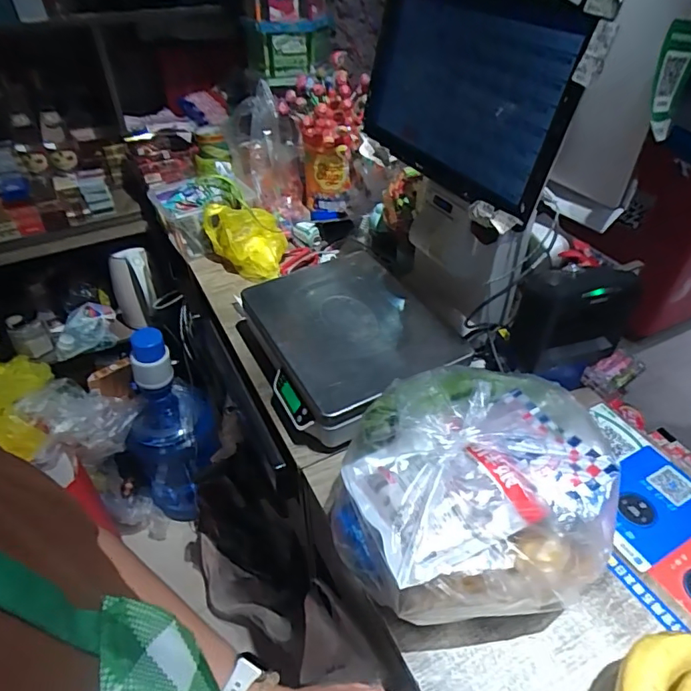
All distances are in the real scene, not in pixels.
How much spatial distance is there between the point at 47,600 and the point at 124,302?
1407 millimetres

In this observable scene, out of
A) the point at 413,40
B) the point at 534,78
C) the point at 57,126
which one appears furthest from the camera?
the point at 57,126

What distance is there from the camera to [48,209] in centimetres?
122.0

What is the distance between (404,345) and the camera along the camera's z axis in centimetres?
76.6

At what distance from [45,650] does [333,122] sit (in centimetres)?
116.0

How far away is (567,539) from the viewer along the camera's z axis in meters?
0.48

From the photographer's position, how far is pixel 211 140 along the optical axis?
1.36 metres

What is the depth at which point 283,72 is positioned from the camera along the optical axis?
126.4 cm

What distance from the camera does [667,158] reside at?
172.5cm

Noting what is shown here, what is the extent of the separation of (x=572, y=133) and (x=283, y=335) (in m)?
0.48

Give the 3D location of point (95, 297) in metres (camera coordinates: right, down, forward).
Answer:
(-0.753, -0.144, 1.506)

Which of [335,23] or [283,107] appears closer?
[283,107]

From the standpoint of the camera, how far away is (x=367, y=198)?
44.64 inches

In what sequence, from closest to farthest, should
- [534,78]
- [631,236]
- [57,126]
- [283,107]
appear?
[534,78]
[283,107]
[57,126]
[631,236]

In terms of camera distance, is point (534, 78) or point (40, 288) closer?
point (534, 78)

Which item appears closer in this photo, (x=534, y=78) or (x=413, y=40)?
(x=534, y=78)

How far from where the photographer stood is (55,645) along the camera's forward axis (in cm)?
21.4

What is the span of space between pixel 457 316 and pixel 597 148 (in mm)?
340

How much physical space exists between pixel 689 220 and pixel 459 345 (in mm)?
1541

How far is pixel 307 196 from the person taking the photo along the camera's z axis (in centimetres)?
127.2

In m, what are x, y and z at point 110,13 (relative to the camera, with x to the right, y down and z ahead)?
(-0.577, -0.817, 1.230)

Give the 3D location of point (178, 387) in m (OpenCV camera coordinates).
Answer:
(-0.487, 0.124, 1.457)

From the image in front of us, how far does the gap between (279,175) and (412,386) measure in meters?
0.77
